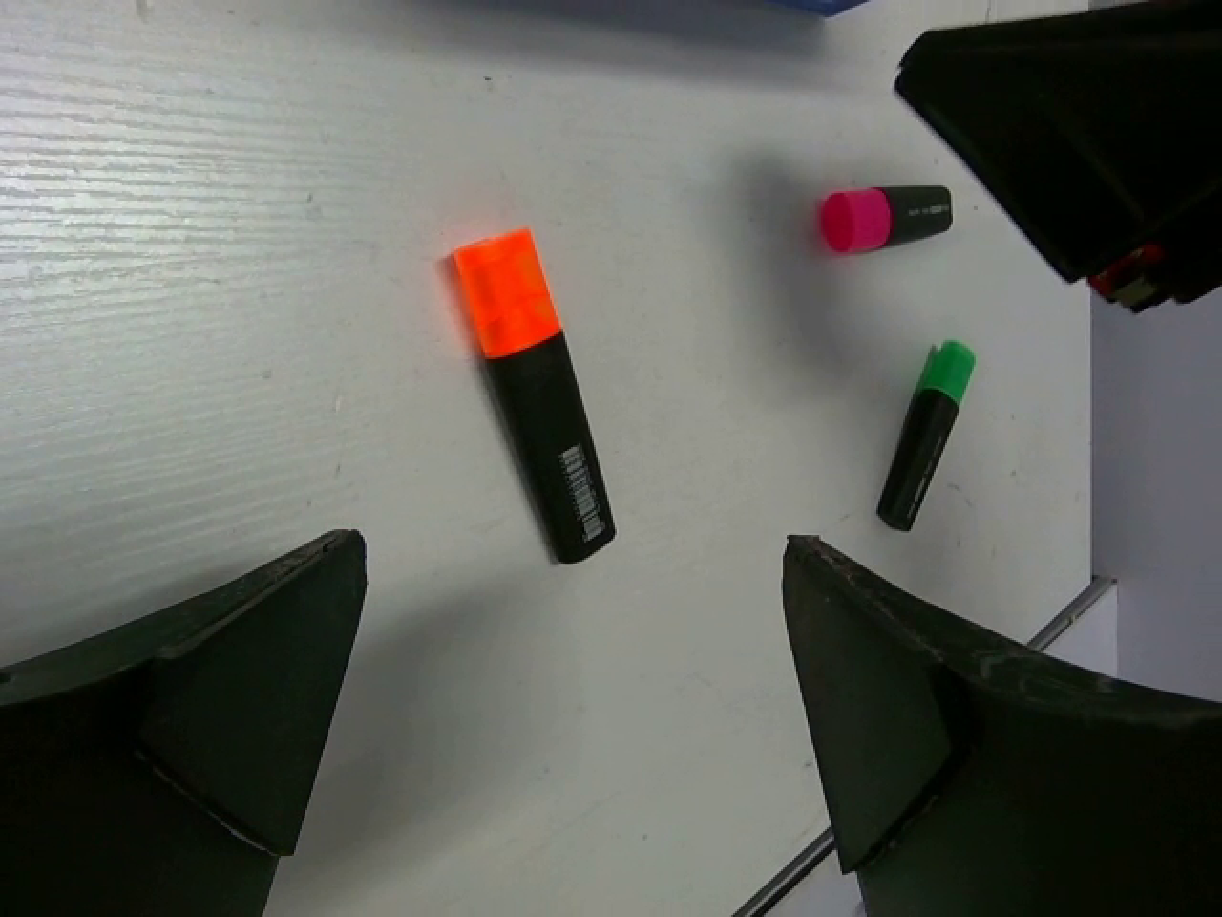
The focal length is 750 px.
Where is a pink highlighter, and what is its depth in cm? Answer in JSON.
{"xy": [863, 218], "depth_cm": 32.9}
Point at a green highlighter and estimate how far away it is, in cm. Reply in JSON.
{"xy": [930, 419], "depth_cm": 38.9}
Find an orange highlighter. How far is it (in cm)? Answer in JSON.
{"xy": [503, 281], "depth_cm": 21.5}
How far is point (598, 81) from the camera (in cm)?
24.9
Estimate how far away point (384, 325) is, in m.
0.21
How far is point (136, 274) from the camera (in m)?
0.17
